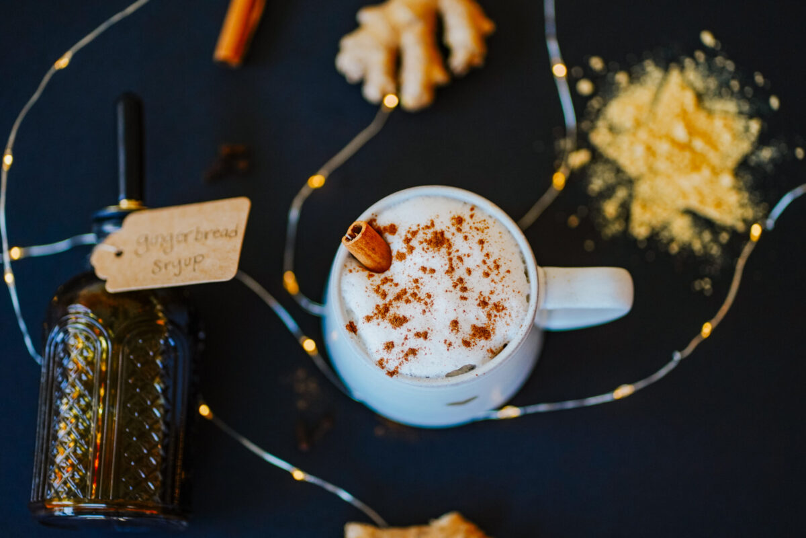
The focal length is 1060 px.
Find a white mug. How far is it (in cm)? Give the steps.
Position in the image: (502, 369)
Opposite edges: (342, 379), (630, 278)
Size in the image = sqrt((630 - 342)^2 + (379 - 278)^2) = 305 px
True size: about 12.3 cm
Depth = focal length * true size / size in the image = 1060 * 12.3 / 305 = 42.7 cm
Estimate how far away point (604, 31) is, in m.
0.509
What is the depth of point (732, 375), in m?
0.485
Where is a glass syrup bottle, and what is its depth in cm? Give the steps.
Position in the image: (116, 388)
Opposite edges: (109, 526), (129, 94)
Size in the image = sqrt((129 - 109)^2 + (526 - 94)^2) = 432 px
True size: about 18.2 cm
Depth = focal length * true size / size in the image = 1060 * 18.2 / 432 = 44.7 cm
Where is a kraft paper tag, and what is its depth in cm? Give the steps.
Position in the image: (173, 247)
Opposite edges: (94, 267), (246, 224)
Size in the image = sqrt((246 - 94)^2 + (267 - 224)^2) = 158 px
True size: about 6.7 cm
Depth = focal length * true size / size in the image = 1060 * 6.7 / 158 = 44.9 cm
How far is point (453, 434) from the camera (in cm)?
47.6
